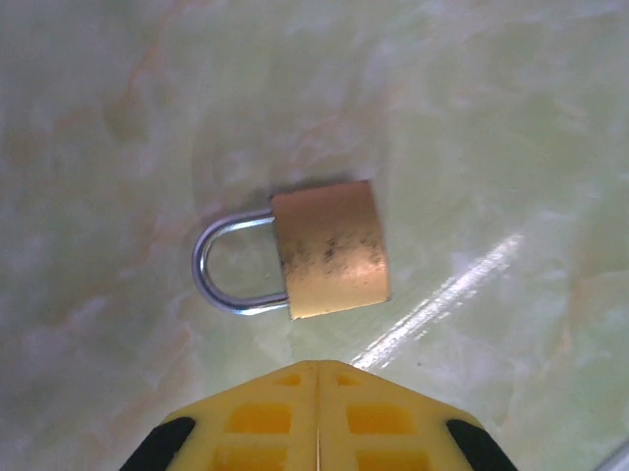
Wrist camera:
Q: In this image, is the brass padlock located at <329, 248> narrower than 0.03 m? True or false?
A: False.
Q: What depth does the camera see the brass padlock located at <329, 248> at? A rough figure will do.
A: Approximately 14 cm.
